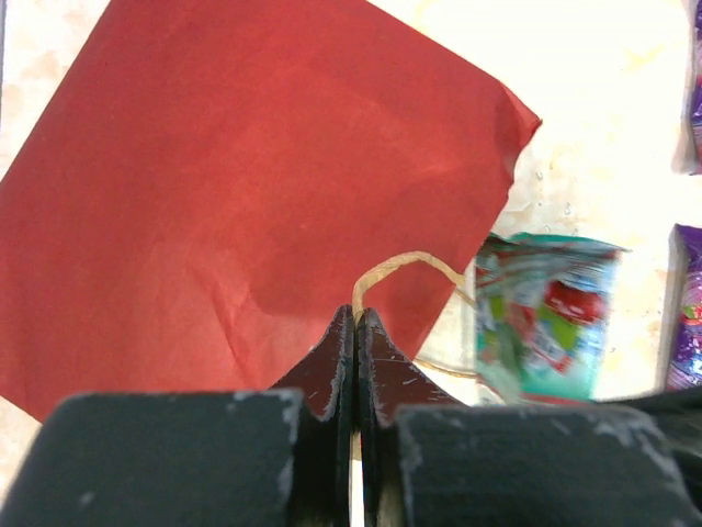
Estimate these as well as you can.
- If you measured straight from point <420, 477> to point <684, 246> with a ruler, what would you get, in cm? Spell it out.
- forty-five centimetres
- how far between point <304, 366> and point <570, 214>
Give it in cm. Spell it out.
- thirty-five centimetres
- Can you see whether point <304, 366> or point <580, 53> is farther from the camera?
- point <580, 53>
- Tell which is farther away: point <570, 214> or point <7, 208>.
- point <570, 214>
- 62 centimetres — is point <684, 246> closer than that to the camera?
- yes
